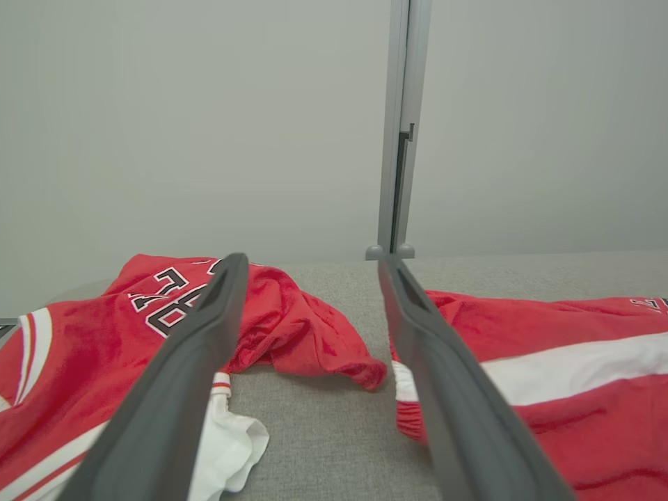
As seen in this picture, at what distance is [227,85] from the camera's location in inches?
24.12

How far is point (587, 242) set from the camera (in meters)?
0.809

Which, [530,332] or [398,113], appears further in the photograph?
[398,113]

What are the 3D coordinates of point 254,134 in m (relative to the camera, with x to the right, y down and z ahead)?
(-0.155, -0.227, 0.654)

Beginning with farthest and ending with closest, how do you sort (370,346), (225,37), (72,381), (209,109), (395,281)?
(209,109)
(225,37)
(370,346)
(72,381)
(395,281)

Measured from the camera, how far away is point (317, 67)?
0.610m

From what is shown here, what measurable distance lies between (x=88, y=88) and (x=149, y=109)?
116 millimetres

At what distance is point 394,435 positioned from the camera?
226 millimetres

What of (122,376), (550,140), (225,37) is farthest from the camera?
(550,140)

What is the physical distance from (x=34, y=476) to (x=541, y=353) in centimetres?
31.4

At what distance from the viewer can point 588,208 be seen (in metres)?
0.770

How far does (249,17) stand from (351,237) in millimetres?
463

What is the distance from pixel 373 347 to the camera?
0.981 feet

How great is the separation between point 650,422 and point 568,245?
718 mm

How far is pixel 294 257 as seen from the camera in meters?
0.773

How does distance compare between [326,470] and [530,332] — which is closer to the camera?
[326,470]

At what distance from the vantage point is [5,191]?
0.665 m

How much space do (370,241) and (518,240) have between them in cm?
34.3

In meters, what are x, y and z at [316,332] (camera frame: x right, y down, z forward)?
(-0.013, 0.058, 0.244)

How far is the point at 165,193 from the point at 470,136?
63.3 centimetres

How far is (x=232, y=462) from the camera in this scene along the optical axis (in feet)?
0.638

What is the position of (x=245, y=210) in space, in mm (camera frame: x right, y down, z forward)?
(-190, -86, 722)

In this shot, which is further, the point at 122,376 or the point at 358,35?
the point at 358,35
